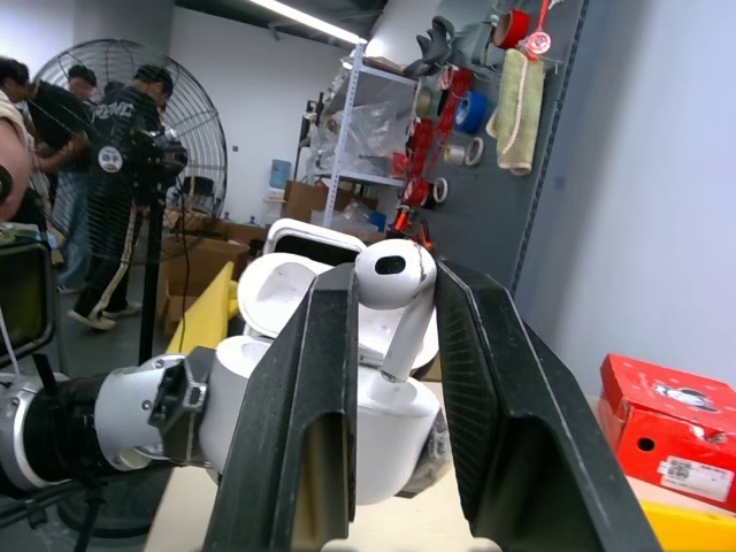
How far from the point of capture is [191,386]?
0.21 metres

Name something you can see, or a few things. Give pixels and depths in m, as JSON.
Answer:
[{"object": "earbud", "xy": [397, 289], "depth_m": 0.097}]

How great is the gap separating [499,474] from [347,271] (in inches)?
1.78

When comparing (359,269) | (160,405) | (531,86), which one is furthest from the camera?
(531,86)

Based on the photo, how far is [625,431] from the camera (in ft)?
1.71

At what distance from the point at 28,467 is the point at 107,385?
0.193ft

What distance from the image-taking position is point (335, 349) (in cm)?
6.6

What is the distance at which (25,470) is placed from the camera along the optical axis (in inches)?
9.54

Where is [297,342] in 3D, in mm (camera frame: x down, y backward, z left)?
(11, -70, 10)

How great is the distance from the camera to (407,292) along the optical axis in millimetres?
98

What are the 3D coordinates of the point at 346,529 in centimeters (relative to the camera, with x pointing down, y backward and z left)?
(3.9, -6.8, 0.2)

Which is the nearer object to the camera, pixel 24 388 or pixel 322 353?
pixel 322 353

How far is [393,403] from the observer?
0.12m

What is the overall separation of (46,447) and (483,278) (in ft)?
0.88

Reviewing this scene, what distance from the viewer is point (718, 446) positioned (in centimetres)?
49.8

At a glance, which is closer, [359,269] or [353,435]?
[353,435]

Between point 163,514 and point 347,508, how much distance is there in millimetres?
363

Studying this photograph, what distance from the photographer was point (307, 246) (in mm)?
182
